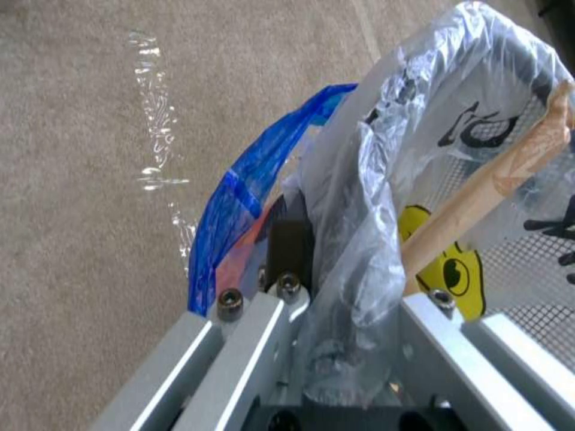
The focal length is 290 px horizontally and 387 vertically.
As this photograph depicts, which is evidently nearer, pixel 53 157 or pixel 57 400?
pixel 57 400

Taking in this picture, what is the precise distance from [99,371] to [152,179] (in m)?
0.181

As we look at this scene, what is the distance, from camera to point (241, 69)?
50.4cm

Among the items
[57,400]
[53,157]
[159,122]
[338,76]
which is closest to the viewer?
[57,400]

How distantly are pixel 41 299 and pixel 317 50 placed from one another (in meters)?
0.550

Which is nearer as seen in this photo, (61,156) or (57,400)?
(57,400)

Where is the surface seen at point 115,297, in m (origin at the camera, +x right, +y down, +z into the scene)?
(-0.200, 0.072, 0.338)

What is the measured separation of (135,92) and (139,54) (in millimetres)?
49

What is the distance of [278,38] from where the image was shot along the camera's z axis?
0.562m

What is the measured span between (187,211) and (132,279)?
0.311 feet

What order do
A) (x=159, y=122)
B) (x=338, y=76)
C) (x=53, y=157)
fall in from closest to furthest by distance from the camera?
1. (x=53, y=157)
2. (x=159, y=122)
3. (x=338, y=76)

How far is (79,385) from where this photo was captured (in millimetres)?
301

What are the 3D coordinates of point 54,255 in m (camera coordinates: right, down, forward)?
(-0.257, 0.033, 0.320)

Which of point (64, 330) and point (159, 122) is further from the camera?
point (159, 122)

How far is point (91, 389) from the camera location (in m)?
0.305

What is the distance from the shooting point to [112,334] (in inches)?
12.88

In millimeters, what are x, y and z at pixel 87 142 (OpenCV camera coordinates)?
(-250, -68, 363)

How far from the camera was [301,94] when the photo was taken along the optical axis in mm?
558

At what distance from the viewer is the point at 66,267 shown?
1.053 ft

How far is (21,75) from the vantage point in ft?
1.147

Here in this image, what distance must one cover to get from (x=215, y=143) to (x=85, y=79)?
17.7cm

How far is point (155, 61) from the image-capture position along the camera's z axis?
43.2 centimetres

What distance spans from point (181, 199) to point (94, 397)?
196mm
